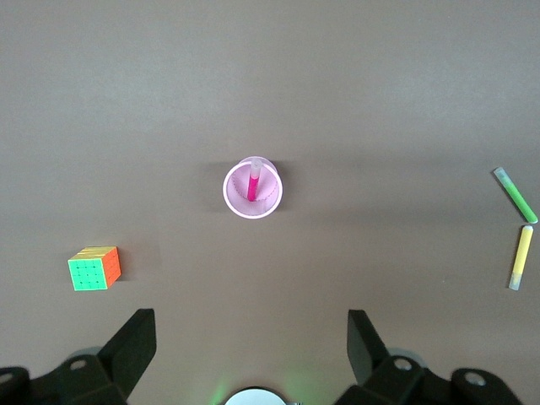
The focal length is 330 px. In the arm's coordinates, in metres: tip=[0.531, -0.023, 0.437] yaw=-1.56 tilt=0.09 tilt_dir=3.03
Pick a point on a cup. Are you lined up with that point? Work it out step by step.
Cup: at (272, 199)
Spot straight below the gripper: (269, 200)
Error right in the picture ≈ 0.005 m
Error up in the picture ≈ 0.003 m
Picture right, in the arm's axes = (cos(yaw), sin(yaw)) = (cos(-1.56), sin(-1.56)) = (0.011, -1.000)
Picture up, in the arm's axes = (-sin(yaw), cos(yaw)) = (1.000, 0.011)
Move = error right * picture right + error up * picture up = 0.005 * (0.011, -1.000) + 0.003 * (1.000, 0.011) = (0.003, -0.005) m
Target = tip + move = (0.531, -0.023) + (0.003, -0.005) = (0.534, -0.028) m
Distance to move = sqrt(0.003^2 + (-0.005)^2) = 0.006 m
Lined up (within 0.02 m)? 0.006 < 0.02, so yes
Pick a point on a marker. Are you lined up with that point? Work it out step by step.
Marker: at (252, 186)
Spot straight below the gripper: (269, 200)
Error right in the picture ≈ -0.027 m
Error up in the picture ≈ 0.025 m
Picture right, in the arm's axes = (cos(yaw), sin(yaw)) = (cos(-1.56), sin(-1.56)) = (0.011, -1.000)
Picture up, in the arm's axes = (-sin(yaw), cos(yaw)) = (1.000, 0.011)
Move = error right * picture right + error up * picture up = -0.027 * (0.011, -1.000) + 0.025 * (1.000, 0.011) = (0.025, 0.027) m
Target = tip + move = (0.531, -0.023) + (0.025, 0.027) = (0.556, 0.004) m
Distance to move = sqrt(0.025^2 + 0.027^2) = 0.037 m
Lined up (within 0.02 m)? 0.037 >= 0.02, so no
